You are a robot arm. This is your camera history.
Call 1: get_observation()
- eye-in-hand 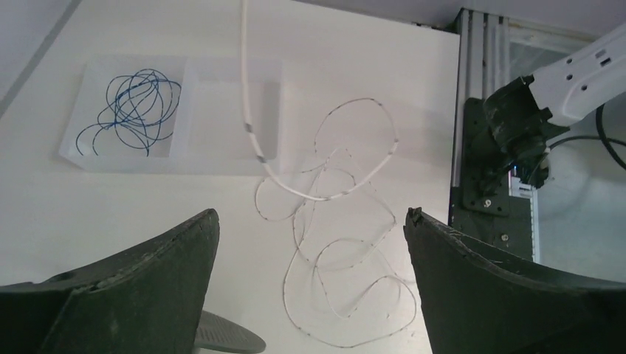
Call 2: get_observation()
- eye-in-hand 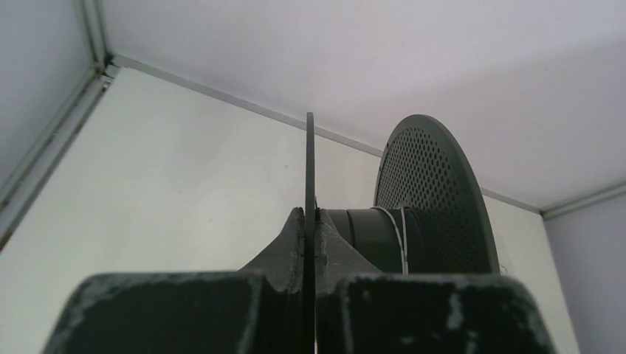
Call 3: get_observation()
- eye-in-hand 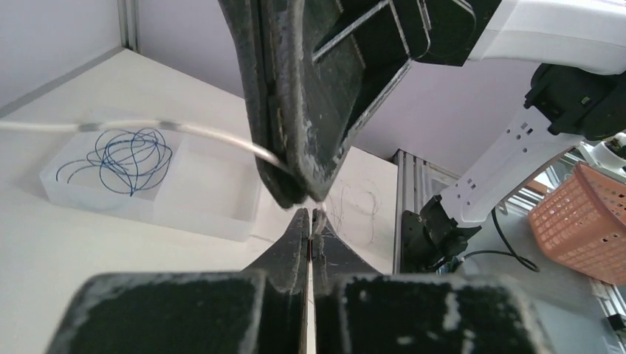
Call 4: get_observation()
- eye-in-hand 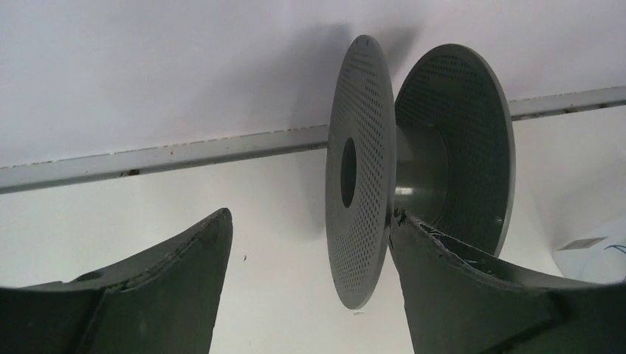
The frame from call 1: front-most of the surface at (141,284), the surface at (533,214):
The surface at (141,284).
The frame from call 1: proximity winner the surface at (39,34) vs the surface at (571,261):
The surface at (571,261).
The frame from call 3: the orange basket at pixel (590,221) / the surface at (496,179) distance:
0.421 m.
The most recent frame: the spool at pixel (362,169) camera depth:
0.187 m.
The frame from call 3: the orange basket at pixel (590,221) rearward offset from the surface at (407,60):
0.543 m.
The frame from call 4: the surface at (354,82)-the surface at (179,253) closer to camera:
The surface at (179,253).
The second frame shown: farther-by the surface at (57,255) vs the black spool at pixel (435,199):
0.276 m.
